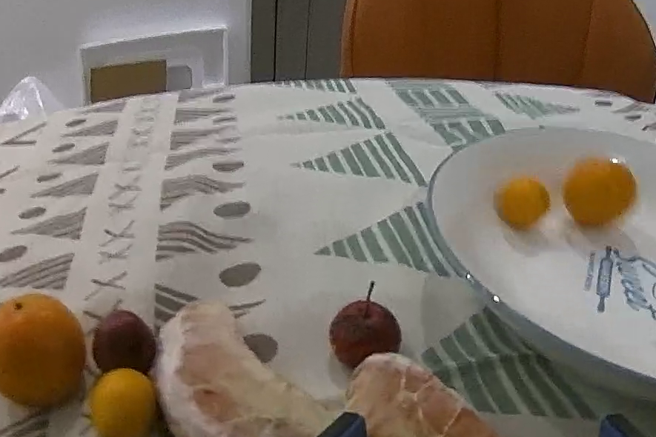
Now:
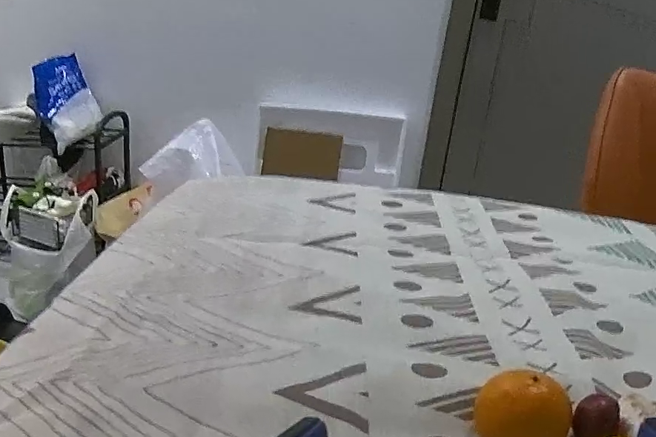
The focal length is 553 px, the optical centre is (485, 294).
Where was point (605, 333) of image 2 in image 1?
[220, 220]
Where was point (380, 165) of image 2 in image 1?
[208, 80]
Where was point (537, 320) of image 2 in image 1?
[140, 220]
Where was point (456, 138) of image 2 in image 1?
[281, 37]
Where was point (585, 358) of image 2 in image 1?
[164, 259]
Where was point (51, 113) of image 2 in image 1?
out of view
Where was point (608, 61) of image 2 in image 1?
out of view
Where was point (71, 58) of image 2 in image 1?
out of view
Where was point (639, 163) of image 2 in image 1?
[411, 17]
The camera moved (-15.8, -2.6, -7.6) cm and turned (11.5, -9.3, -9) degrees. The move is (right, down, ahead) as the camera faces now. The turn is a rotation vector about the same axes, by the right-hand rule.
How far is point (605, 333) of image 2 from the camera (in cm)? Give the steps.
Match in image 1: (220, 220)
Lens distortion: too large to triangulate
Estimated depth ≈ 33.7 cm
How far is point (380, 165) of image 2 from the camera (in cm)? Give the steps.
Match in image 1: (208, 80)
Lens distortion: too large to triangulate
Estimated depth ≈ 166.3 cm
